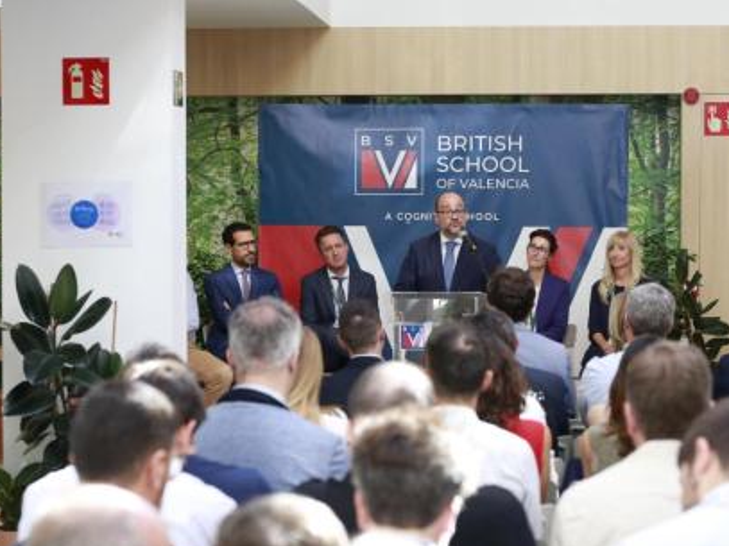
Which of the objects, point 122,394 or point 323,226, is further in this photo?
point 323,226

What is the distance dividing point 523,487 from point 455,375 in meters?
0.43

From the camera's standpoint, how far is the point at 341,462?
203 inches

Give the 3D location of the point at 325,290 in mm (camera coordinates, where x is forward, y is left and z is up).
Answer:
(12501, 256, -117)

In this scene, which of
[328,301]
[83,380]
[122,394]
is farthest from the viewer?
[328,301]

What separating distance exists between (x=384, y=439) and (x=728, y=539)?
0.71 m

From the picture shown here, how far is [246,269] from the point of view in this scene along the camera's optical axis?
12.2 metres

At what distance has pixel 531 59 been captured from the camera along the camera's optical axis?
13067 millimetres

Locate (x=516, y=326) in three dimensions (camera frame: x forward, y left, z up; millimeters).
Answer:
(8277, -659, -233)

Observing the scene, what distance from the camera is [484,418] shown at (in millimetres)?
5788

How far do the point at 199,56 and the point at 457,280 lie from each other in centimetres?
242

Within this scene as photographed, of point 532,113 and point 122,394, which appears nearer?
point 122,394

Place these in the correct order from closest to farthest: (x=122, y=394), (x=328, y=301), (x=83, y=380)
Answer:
(x=122, y=394)
(x=83, y=380)
(x=328, y=301)

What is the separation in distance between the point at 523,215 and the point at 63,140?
4655 millimetres

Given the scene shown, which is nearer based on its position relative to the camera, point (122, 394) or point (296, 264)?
point (122, 394)

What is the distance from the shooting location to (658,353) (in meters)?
4.64

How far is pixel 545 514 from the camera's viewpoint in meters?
5.63

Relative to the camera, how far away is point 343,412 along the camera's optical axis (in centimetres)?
628

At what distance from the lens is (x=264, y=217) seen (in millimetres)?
13264

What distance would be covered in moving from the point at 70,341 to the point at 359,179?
4.40 m

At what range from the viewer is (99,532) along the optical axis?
2968 millimetres

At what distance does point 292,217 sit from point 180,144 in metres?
3.87

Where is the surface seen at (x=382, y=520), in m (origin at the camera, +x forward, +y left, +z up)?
(3.27, -0.03, -0.42)
